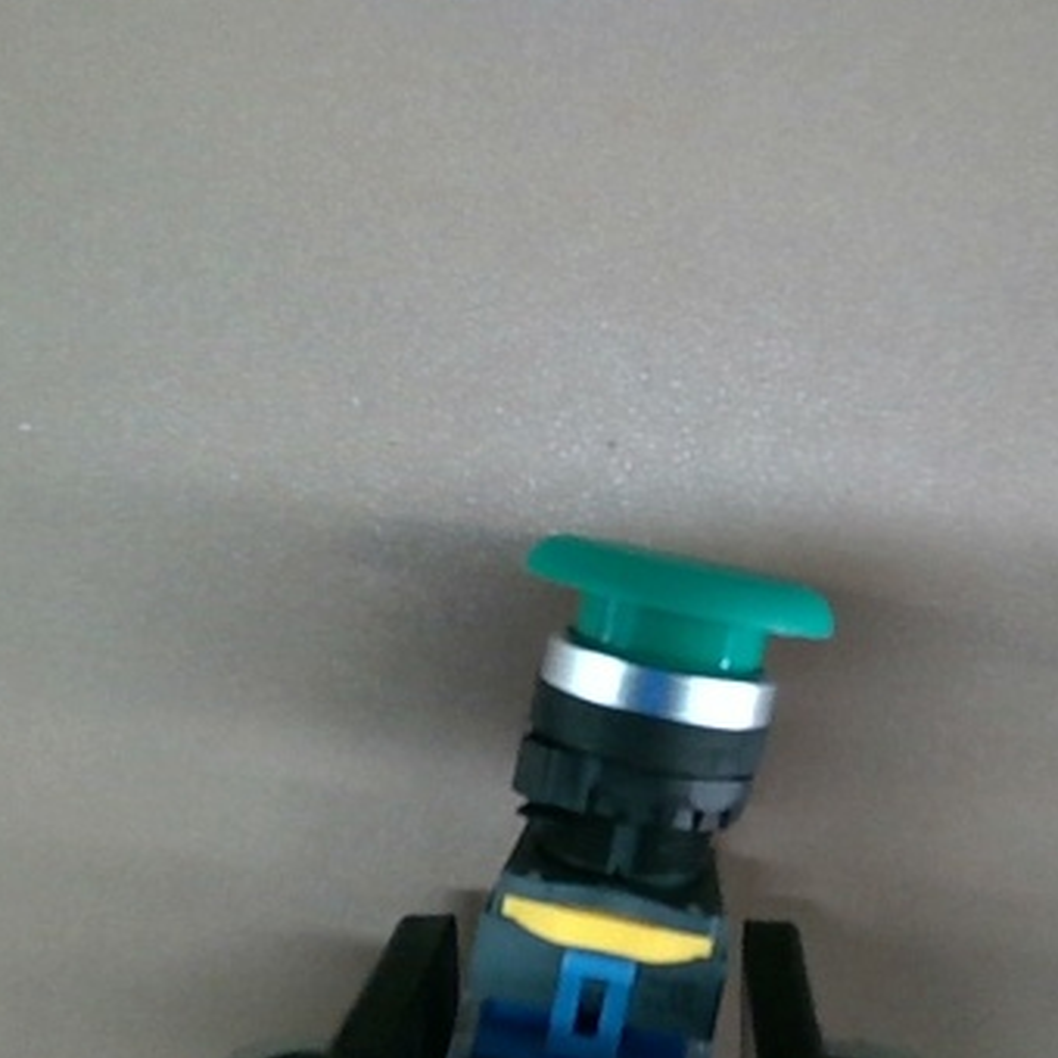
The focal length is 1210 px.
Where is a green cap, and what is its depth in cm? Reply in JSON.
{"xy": [661, 611], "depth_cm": 13.9}
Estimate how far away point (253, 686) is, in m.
0.171
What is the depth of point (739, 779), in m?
0.144
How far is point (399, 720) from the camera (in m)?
0.170
